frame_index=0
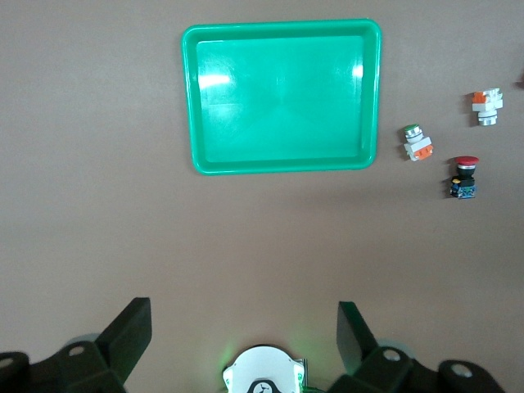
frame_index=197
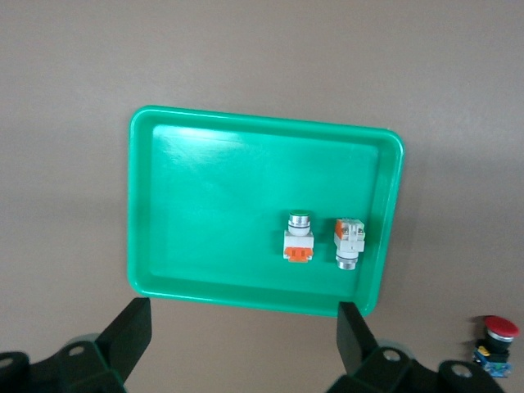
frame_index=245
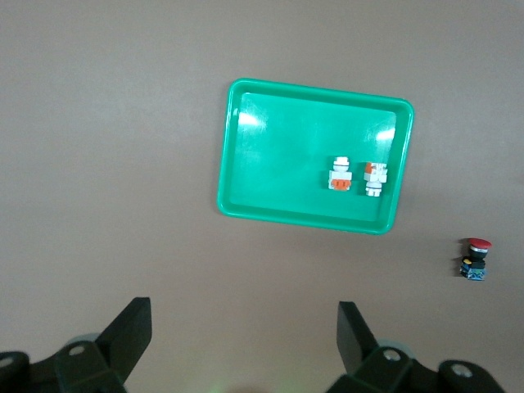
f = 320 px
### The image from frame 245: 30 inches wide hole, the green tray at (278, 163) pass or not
yes

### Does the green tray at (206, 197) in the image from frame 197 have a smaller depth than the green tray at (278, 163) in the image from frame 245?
yes

